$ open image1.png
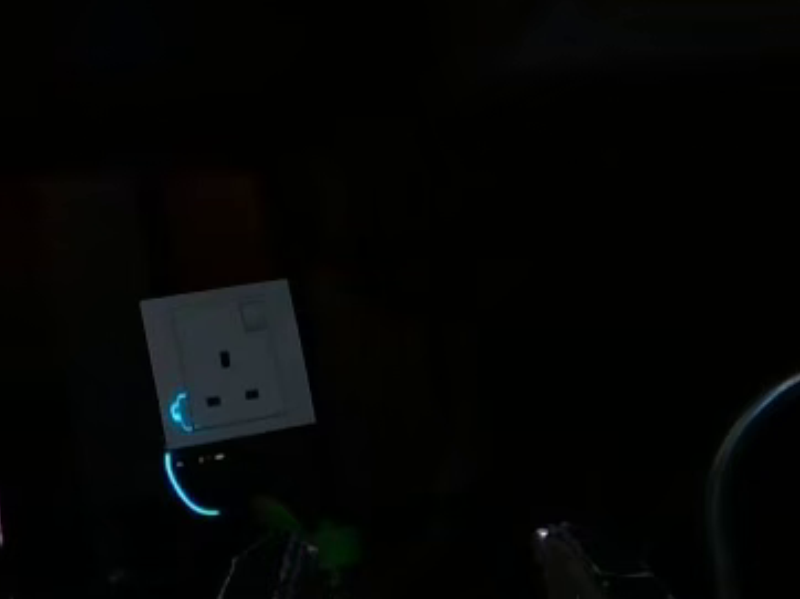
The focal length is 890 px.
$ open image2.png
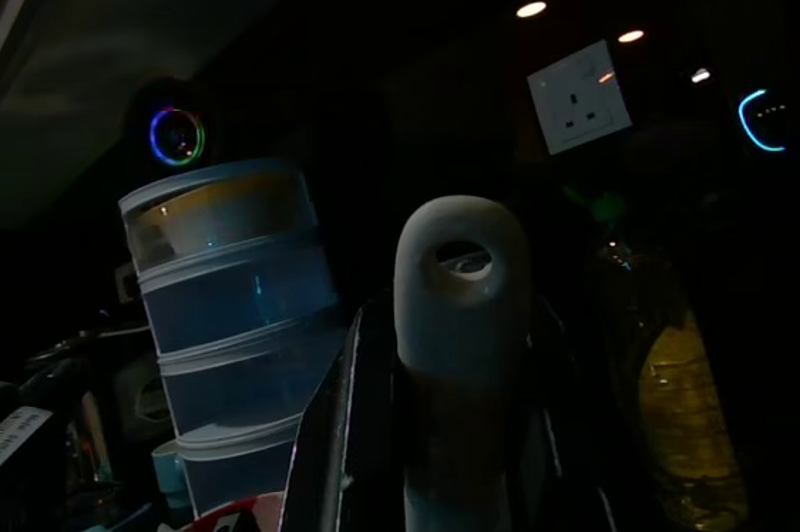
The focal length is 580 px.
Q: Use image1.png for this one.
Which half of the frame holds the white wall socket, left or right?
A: left
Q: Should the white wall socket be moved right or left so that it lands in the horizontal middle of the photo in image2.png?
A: left
